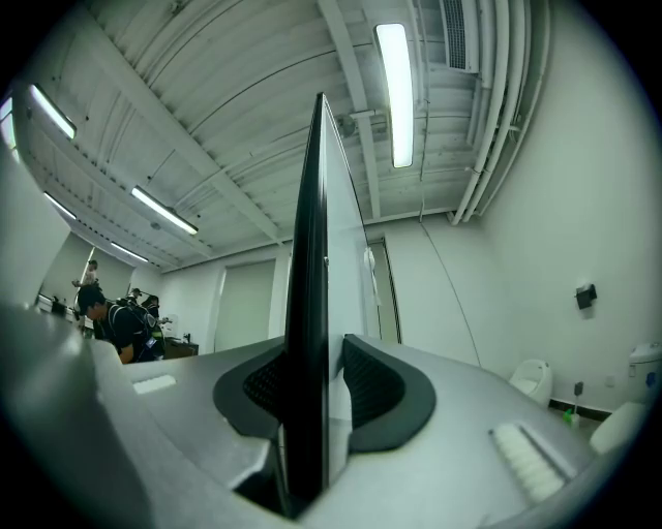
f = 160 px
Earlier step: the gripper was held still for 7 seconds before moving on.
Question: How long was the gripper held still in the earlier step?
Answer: The gripper was held still for 7 seconds.

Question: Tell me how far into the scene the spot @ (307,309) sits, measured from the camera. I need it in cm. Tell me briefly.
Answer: Measured from the camera, the spot @ (307,309) is 8 centimetres away.

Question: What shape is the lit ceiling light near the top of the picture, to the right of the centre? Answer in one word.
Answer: Rectangular

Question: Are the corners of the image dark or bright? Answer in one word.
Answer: Dark

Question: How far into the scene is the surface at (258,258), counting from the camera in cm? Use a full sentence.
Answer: In camera coordinates, the surface at (258,258) has a depth of 266 centimetres.

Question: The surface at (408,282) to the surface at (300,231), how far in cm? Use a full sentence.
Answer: The real-world distance between the surface at (408,282) and the surface at (300,231) is approximately 187 centimetres.

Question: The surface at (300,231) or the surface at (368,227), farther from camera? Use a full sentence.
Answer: Between the surface at (300,231) and the surface at (368,227), the one lying at greater depth is the surface at (368,227).

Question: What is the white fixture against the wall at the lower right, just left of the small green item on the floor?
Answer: It looks like a white urinal or toilet.

